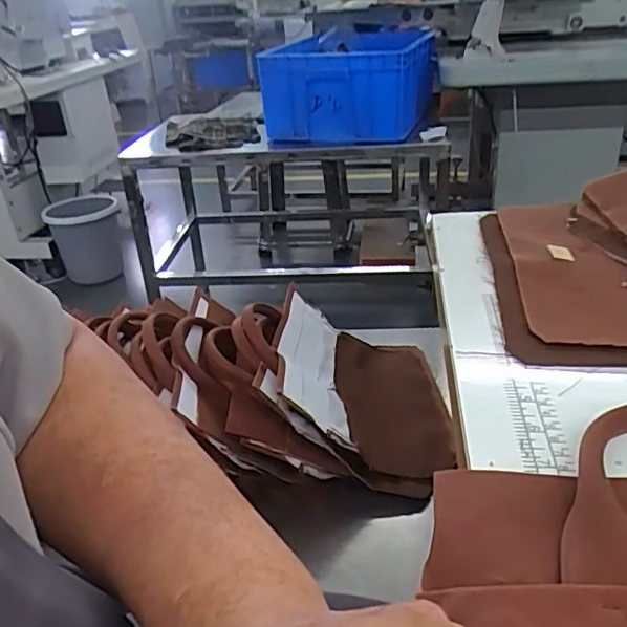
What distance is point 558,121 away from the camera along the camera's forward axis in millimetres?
1812

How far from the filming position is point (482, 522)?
0.260 metres

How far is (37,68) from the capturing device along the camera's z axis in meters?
2.281

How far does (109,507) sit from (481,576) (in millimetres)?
154

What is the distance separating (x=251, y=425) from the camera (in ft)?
2.065

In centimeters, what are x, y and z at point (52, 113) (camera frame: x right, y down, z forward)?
(-92.2, -70.7, 217.3)

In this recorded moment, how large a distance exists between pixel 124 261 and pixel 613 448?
2.387m

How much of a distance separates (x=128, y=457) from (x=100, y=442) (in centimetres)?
1.8

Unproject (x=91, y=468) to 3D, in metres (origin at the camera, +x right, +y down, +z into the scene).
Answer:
(-0.098, 0.068, 0.272)

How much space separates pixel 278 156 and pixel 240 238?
1083mm

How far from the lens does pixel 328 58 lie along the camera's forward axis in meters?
1.415

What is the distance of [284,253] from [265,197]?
250 millimetres

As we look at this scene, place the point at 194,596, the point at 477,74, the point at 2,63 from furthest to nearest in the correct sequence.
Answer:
the point at 2,63, the point at 477,74, the point at 194,596

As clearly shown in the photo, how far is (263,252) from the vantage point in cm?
251.8

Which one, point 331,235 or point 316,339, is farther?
point 331,235

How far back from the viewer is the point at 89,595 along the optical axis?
22.4cm

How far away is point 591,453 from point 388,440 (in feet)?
1.428

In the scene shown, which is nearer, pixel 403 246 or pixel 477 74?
pixel 477 74

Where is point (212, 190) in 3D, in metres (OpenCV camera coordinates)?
(-0.451, -0.549, 2.737)

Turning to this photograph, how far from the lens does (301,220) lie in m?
2.326

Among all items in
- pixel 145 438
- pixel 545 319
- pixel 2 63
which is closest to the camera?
pixel 145 438

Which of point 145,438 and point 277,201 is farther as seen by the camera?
point 277,201

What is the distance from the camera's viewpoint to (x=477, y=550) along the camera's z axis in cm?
24.7
